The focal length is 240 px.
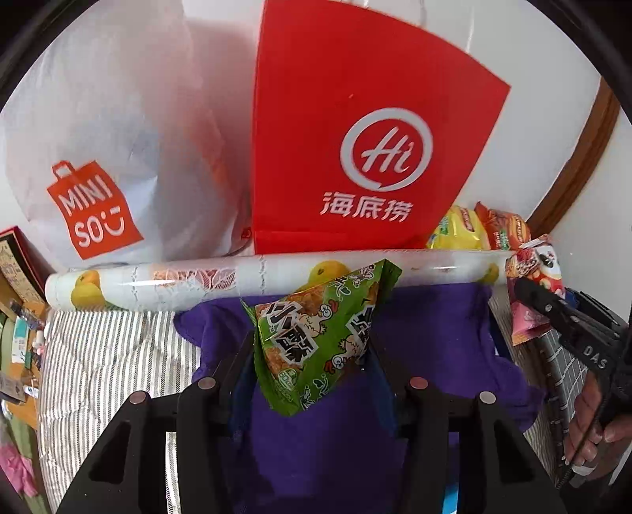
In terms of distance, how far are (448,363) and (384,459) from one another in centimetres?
12.8

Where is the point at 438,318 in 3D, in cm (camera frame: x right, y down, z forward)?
(14.9, 5.2, 25.6)

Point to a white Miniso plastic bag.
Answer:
(99,158)

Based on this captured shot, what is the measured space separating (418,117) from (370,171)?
6.7cm

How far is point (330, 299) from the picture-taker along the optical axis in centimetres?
9.9

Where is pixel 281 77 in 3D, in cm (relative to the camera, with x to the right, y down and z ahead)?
(-2.0, -13.0, 12.1)

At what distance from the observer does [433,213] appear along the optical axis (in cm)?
24.7

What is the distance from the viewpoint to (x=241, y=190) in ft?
0.834

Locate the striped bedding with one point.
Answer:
[99,356]

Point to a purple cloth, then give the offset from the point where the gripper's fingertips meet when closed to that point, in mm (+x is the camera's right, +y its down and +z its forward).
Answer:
[435,336], offset (141, 36, 116)

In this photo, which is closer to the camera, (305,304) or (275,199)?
(305,304)

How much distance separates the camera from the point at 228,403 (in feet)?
0.212

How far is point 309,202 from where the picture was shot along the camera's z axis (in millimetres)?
219

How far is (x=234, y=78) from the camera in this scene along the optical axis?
0.183 metres

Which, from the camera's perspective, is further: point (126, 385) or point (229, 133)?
point (229, 133)

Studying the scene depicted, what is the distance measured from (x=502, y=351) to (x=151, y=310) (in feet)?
1.324

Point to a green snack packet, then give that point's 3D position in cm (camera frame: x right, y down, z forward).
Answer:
[316, 340], at (0.2, 2.6, 9.4)

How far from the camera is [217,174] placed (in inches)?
7.86

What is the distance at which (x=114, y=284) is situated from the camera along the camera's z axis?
0.172 m

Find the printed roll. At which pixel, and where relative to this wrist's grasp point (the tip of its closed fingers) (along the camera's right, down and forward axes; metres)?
(178, 281), offset (-0.115, -0.029, 0.056)

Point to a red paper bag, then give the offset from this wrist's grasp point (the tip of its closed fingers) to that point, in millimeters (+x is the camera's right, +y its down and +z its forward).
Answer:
(356,138), offset (35, -142, 38)

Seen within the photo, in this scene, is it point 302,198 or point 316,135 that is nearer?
point 316,135

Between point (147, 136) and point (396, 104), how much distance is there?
0.179 meters
